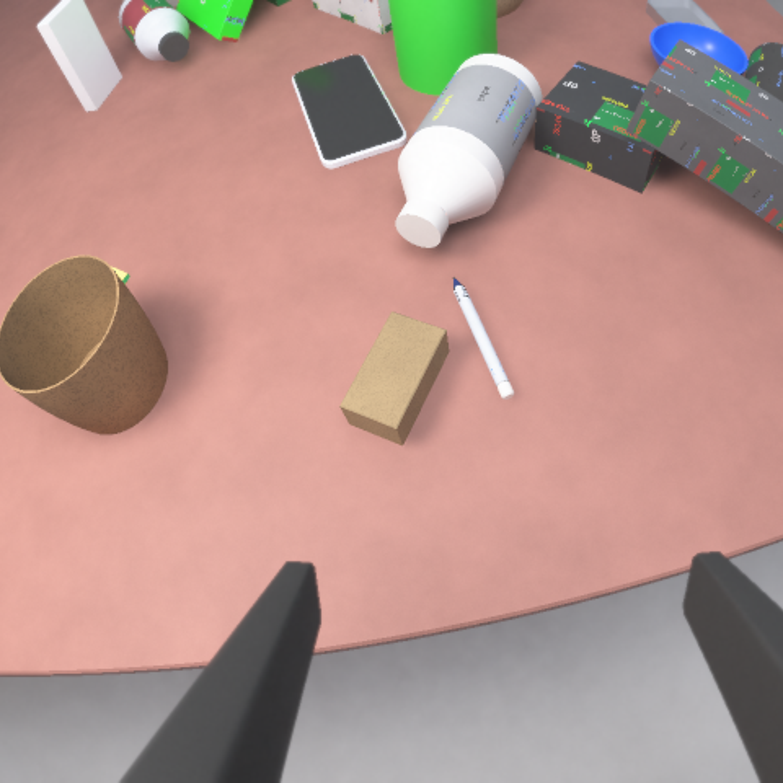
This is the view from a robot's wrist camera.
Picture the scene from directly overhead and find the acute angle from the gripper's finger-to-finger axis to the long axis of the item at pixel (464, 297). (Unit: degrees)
70
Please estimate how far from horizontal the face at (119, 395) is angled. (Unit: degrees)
85
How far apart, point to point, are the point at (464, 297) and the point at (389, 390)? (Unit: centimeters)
8
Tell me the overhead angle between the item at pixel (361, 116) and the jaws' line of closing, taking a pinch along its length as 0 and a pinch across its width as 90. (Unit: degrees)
70
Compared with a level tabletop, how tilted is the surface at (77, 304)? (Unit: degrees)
85
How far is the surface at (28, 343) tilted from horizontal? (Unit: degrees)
87
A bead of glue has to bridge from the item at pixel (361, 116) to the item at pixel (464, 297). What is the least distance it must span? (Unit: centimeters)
14
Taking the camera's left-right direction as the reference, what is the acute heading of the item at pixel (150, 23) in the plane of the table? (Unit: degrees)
55
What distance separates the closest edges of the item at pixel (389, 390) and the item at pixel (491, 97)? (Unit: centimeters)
5
